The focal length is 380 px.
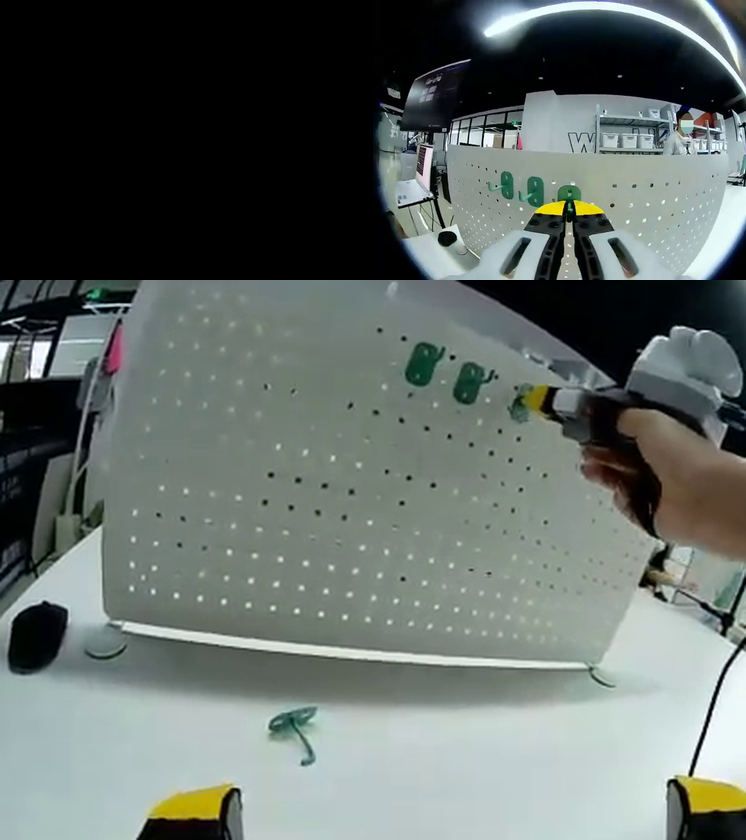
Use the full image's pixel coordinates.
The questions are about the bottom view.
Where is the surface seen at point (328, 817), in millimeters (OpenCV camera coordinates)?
(-38, 169, 213)

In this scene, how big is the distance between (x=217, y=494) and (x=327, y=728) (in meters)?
0.23

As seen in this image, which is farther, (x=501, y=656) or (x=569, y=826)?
(x=501, y=656)

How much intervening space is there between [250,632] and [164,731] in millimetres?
152

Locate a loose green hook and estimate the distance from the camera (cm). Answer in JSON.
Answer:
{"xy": [293, 726], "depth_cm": 28.5}

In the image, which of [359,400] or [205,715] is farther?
[359,400]

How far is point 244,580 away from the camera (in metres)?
0.36

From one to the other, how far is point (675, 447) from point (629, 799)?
33.1 centimetres

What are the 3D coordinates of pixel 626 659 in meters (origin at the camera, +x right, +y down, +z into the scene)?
(0.507, 0.193, 0.622)

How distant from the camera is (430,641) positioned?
1.443 ft

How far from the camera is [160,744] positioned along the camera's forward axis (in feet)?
0.76

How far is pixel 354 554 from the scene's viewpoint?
0.38 metres

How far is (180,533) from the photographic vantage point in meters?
0.33

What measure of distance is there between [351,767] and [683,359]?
1.257 feet

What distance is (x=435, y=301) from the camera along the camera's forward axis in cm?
250.8

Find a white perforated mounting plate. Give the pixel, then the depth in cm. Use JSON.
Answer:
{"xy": [323, 475], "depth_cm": 34.6}

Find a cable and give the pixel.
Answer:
(717,685)

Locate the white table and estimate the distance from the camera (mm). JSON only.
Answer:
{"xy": [465, 833], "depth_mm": 215}

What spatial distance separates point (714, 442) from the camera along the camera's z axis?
16.8cm

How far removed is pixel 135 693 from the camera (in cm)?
27.0

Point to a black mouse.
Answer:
(37,634)

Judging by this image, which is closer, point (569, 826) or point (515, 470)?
point (569, 826)
